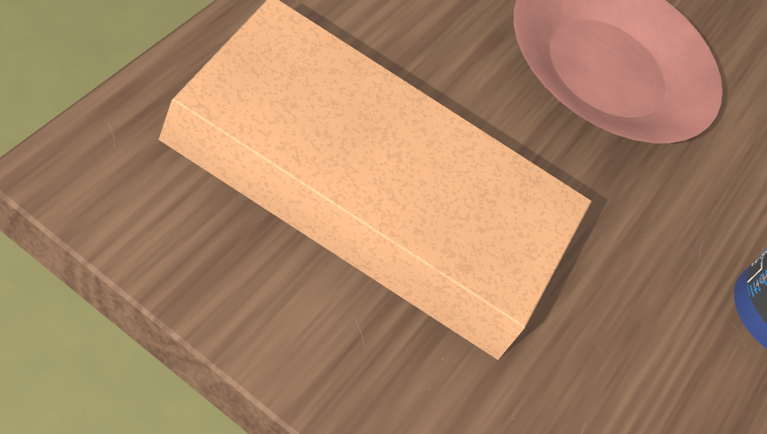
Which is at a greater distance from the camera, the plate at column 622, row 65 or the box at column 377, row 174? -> the plate
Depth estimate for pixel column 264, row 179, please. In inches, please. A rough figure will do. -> approximately 27 inches
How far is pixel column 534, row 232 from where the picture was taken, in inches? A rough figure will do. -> approximately 28 inches
